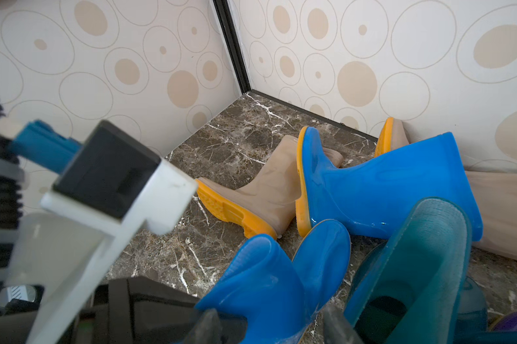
If the bright blue rain boot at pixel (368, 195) tows the orange sole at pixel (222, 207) behind it, which way is the pair heading in the image, left or right? Answer: right
If the bright blue rain boot were pushed straight toward the orange sole, which way would it move from the camera's view, right or left? Answer: left
